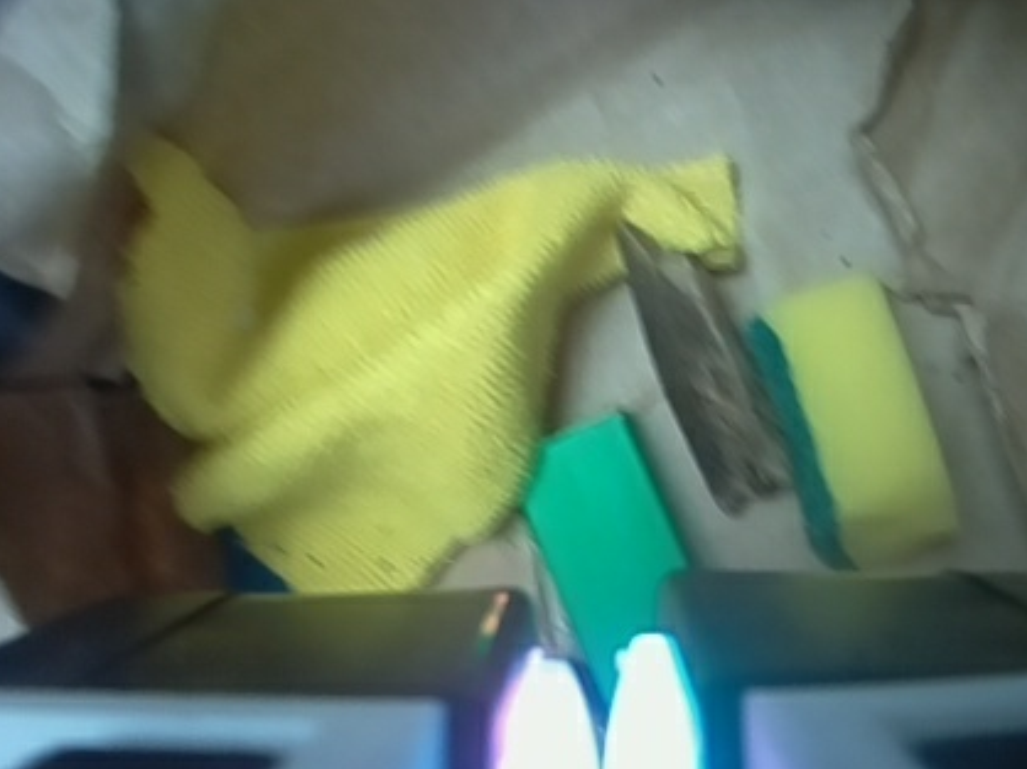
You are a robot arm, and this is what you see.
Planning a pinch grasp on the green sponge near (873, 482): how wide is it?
Best guess: 0.027 m.
